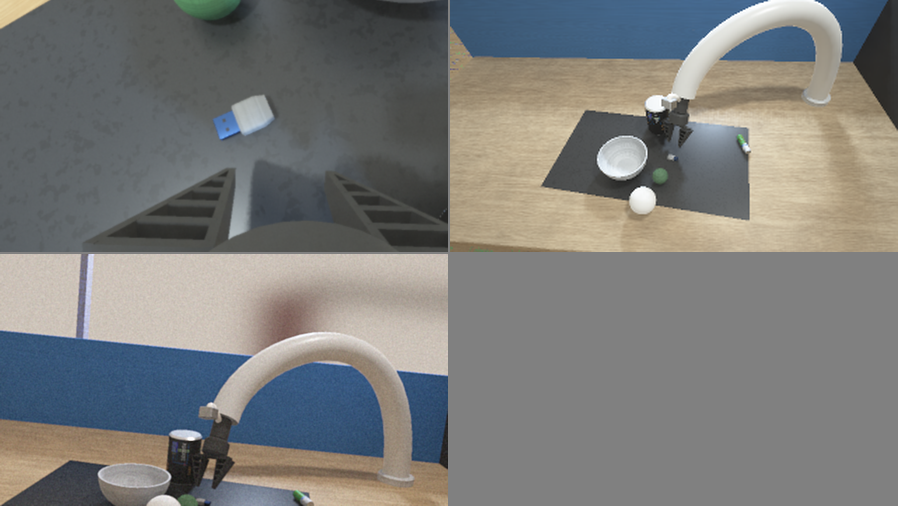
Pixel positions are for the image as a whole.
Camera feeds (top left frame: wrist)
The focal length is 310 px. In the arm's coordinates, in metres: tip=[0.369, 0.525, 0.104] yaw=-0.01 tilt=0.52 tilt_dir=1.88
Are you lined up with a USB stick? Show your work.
USB stick: pixel (245, 117)
Spot straight below the gripper: (284, 180)
Gap right in the picture ≈ -0.019 m
Gap up in the picture ≈ 0.031 m
Picture right, in the arm's axes = (cos(yaw), sin(yaw)) = (cos(-0.01), sin(-0.01)) = (1.000, -0.010)
Picture up, in the arm's axes = (-sin(yaw), cos(yaw)) = (0.010, 1.000)
Move = gap right * picture right + gap up * picture up = -0.019 * (1.000, -0.010) + 0.031 * (0.010, 1.000) = (-0.019, 0.031) m
New position = tip + move = (0.369, 0.525) + (-0.019, 0.031) = (0.350, 0.556) m
Distance to move = sqrt((-0.019)^2 + 0.031^2) = 0.036 m
Lined up (within 0.02 m)? 0.036 >= 0.02, so no
